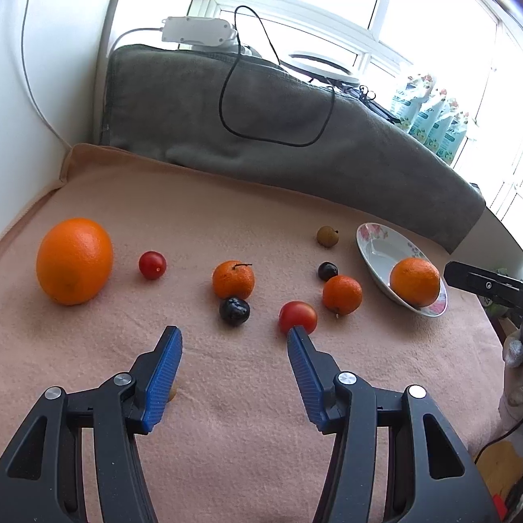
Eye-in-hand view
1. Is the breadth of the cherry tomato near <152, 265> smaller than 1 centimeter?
no
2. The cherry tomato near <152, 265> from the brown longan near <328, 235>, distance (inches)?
9 inches
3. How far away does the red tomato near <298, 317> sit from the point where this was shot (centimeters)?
19 centimeters
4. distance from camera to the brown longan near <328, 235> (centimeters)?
31 centimeters
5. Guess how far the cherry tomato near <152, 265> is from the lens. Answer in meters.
0.20 meters
